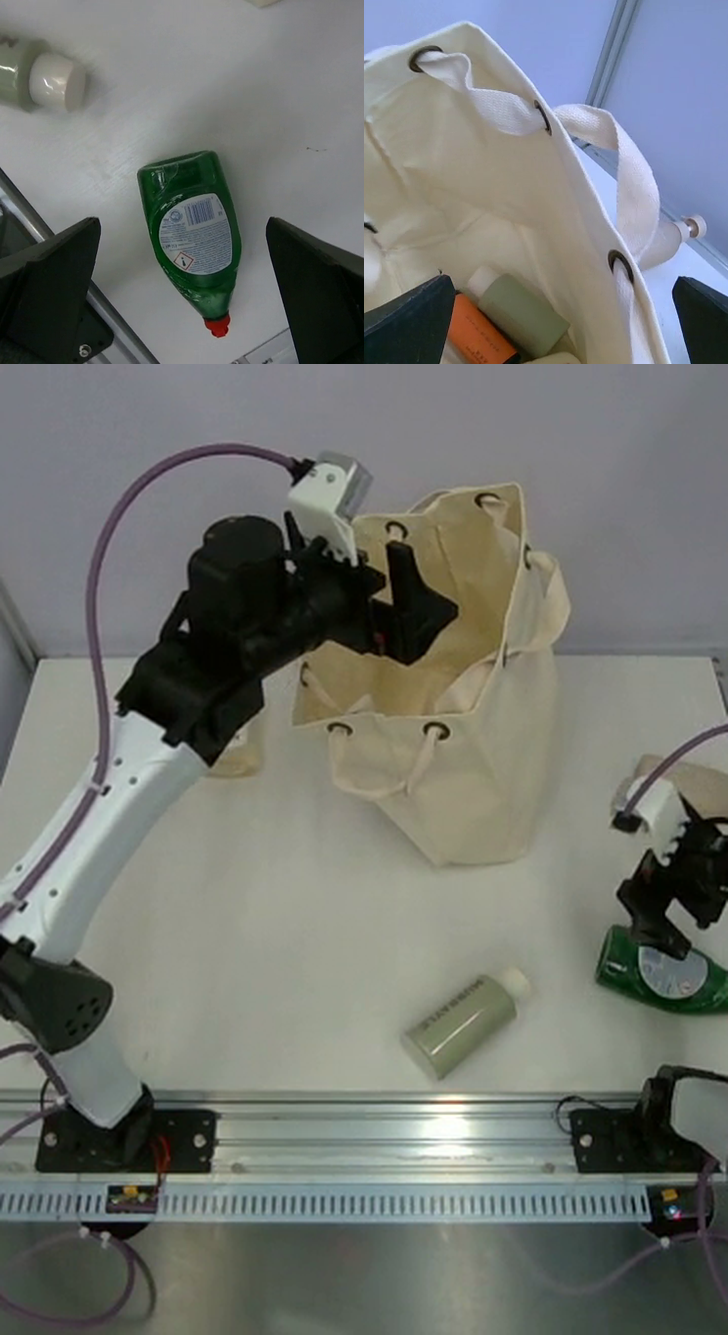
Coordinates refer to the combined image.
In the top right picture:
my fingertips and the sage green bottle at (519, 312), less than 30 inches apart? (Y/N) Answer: Y
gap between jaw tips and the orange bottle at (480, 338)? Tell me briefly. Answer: Distance from the claw tips to the orange bottle at (480, 338) is estimated at 16.1 inches.
